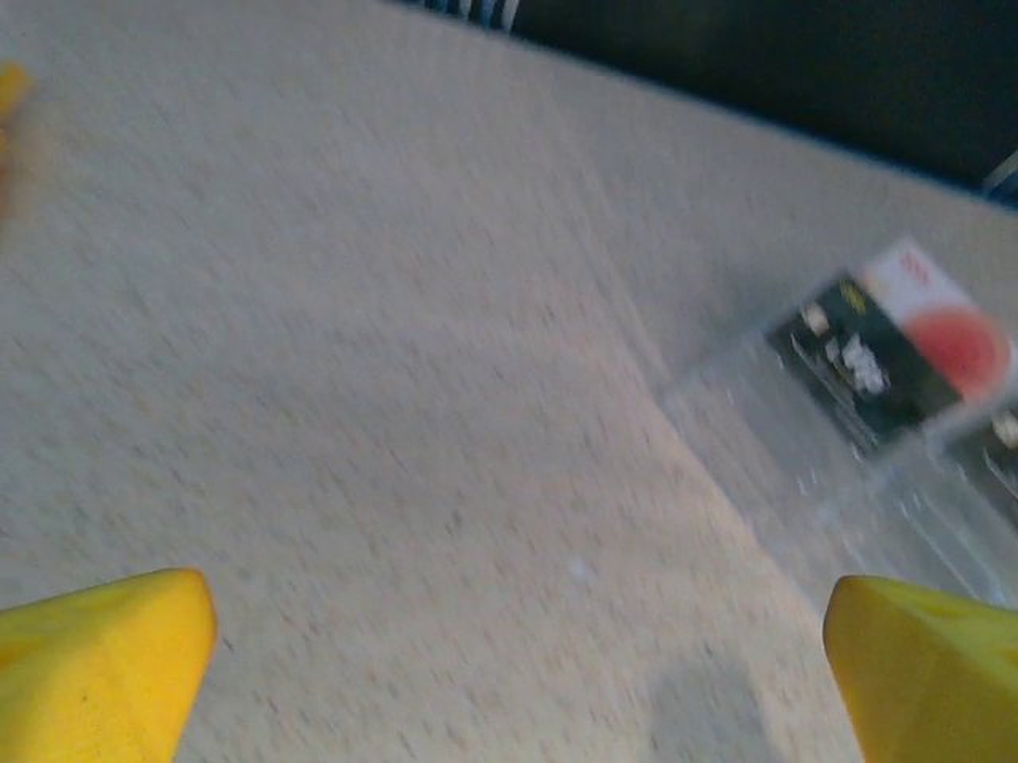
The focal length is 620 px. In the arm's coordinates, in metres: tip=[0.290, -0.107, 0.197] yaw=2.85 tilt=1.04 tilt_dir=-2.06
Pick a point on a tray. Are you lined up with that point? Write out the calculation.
Tray: at (843, 469)
Where the gripper would land if lowered vertically: (374, 692)
Gap right in the picture ~ 0.235 m
Gap up in the picture ~ 0.112 m
Picture right, in the arm's axes = (cos(yaw), sin(yaw)) = (cos(2.85), sin(2.85)) = (-0.958, 0.287)
Picture up, in the arm's axes = (-sin(yaw), cos(yaw)) = (-0.287, -0.958)
Move = gap right * picture right + gap up * picture up = 0.235 * (-0.958, 0.287) + 0.112 * (-0.287, -0.958) = (-0.257, -0.040) m
New position = tip + move = (0.290, -0.107) + (-0.257, -0.040) = (0.033, -0.147) m
Distance to move = sqrt((-0.257)**2 + (-0.040)**2) = 0.260 m
Lined up (within 0.02 m)? 0.260 >= 0.02, so no
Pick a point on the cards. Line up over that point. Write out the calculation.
Cards: at (897, 342)
Where the gripper would land if lowered vertically: (374, 692)
Gap right in the picture ~ 0.235 m
Gap up in the picture ~ 0.160 m
Picture right, in the arm's axes = (cos(yaw), sin(yaw)) = (cos(2.85), sin(2.85)) = (-0.958, 0.287)
Picture up, in the arm's axes = (-sin(yaw), cos(yaw)) = (-0.287, -0.958)
Move = gap right * picture right + gap up * picture up = 0.235 * (-0.958, 0.287) + 0.160 * (-0.287, -0.958) = (-0.271, -0.086) m
New position = tip + move = (0.290, -0.107) + (-0.271, -0.086) = (0.019, -0.193) m
Distance to move = sqrt((-0.271)**2 + (-0.086)**2) = 0.284 m
Lined up already (within 0.02 m)? 0.284 >= 0.02, so no
